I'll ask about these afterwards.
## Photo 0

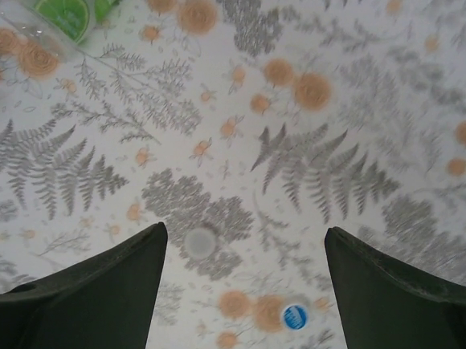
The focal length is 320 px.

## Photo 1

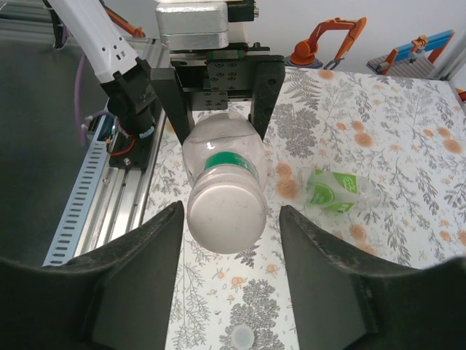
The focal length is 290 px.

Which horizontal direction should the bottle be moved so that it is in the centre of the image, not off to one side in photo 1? left
